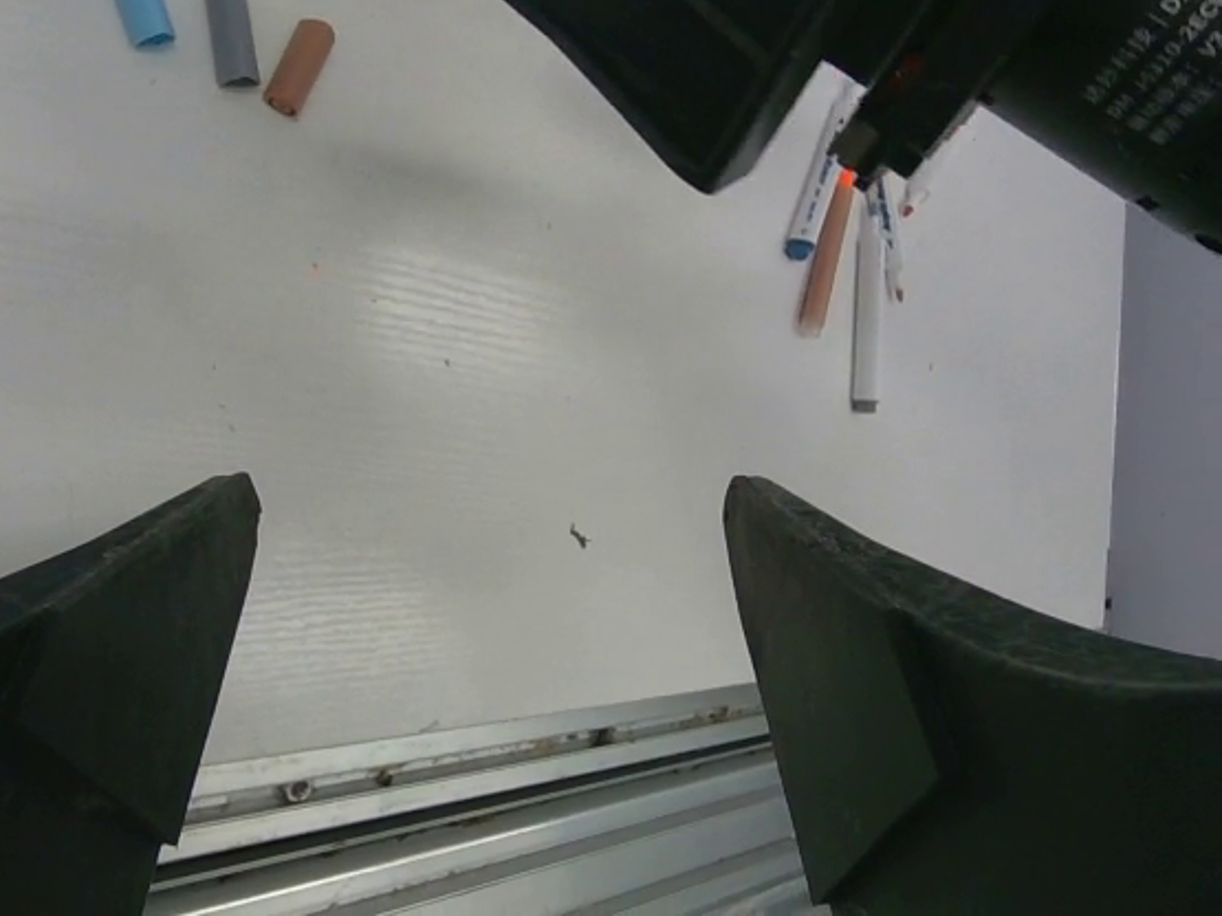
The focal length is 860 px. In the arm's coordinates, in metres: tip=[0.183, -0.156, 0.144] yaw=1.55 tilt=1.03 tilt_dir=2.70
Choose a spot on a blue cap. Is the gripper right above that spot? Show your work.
Blue cap: at (144, 12)
Spot straight below the gripper: (241, 457)
Error right in the image ~ -0.031 m
Error up in the image ~ 0.128 m
Image right, in the arm's axes = (cos(yaw), sin(yaw)) = (cos(1.55), sin(1.55)) = (0.021, 1.000)
Image up, in the arm's axes = (-sin(yaw), cos(yaw)) = (-1.000, 0.021)
Move = error right * image right + error up * image up = -0.031 * (0.021, 1.000) + 0.128 * (-1.000, 0.021) = (-0.129, -0.028) m
New position = tip + move = (0.183, -0.156) + (-0.129, -0.028) = (0.054, -0.184) m
Distance to move = sqrt((-0.129)**2 + (-0.028)**2) = 0.132 m
Lined up (within 0.02 m)? 0.132 >= 0.02, so no
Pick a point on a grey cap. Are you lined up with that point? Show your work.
Grey cap: at (225, 1)
Spot straight below the gripper: (241, 457)
Error right in the image ~ -0.008 m
Error up in the image ~ 0.138 m
Image right, in the arm's axes = (cos(yaw), sin(yaw)) = (cos(1.55), sin(1.55)) = (0.021, 1.000)
Image up, in the arm's axes = (-sin(yaw), cos(yaw)) = (-1.000, 0.021)
Move = error right * image right + error up * image up = -0.008 * (0.021, 1.000) + 0.138 * (-1.000, 0.021) = (-0.138, -0.005) m
New position = tip + move = (0.183, -0.156) + (-0.138, -0.005) = (0.045, -0.161) m
Distance to move = sqrt((-0.138)**2 + (-0.005)**2) = 0.138 m
Lined up (within 0.02 m)? 0.138 >= 0.02, so no
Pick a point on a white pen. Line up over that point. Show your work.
White pen: at (873, 227)
Spot straight below the gripper: (241, 457)
Error right in the image ~ 0.338 m
Error up in the image ~ 0.110 m
Image right, in the arm's axes = (cos(yaw), sin(yaw)) = (cos(1.55), sin(1.55)) = (0.021, 1.000)
Image up, in the arm's axes = (-sin(yaw), cos(yaw)) = (-1.000, 0.021)
Move = error right * image right + error up * image up = 0.338 * (0.021, 1.000) + 0.110 * (-1.000, 0.021) = (-0.103, 0.340) m
New position = tip + move = (0.183, -0.156) + (-0.103, 0.340) = (0.080, 0.184) m
Distance to move = sqrt((-0.103)**2 + 0.340**2) = 0.355 m
Lined up already (within 0.02 m)? 0.355 >= 0.02, so no
